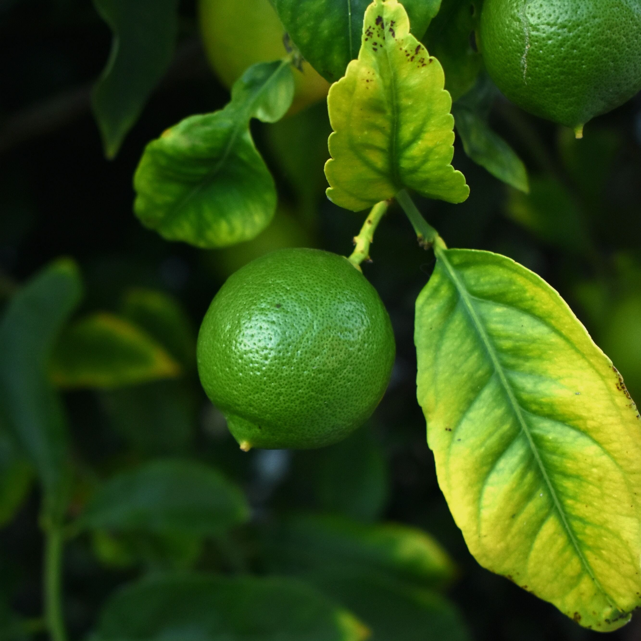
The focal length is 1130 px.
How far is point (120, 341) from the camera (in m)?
0.45
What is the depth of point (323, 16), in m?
0.26
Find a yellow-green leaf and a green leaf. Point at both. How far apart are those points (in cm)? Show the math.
Yellow-green leaf: pixel (109, 354), depth ≈ 44.9 cm
Green leaf: pixel (359, 549), depth ≈ 46.2 cm
Gap in the image plane ≈ 12.8 cm
Depth gap = 46.2 - 44.9 = 1.3 cm
Distance = √(gap in the image plane² + depth gap²) = √(12.8² + 1.3²) = 12.9 cm
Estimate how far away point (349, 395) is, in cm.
26.5
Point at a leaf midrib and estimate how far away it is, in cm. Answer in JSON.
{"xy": [520, 415], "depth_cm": 26.4}
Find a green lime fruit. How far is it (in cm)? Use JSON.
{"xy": [295, 350], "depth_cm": 26.5}
